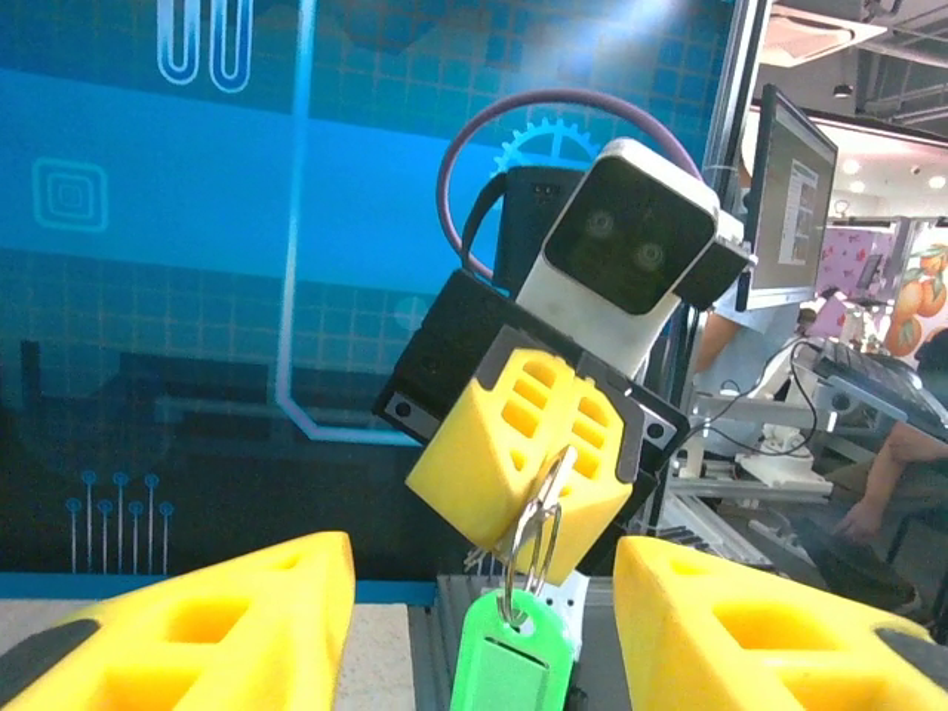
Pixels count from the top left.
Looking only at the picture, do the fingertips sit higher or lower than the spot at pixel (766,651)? higher
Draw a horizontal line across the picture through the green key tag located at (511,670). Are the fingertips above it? yes
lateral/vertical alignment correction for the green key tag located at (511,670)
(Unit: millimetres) right: 6 mm; down: 24 mm
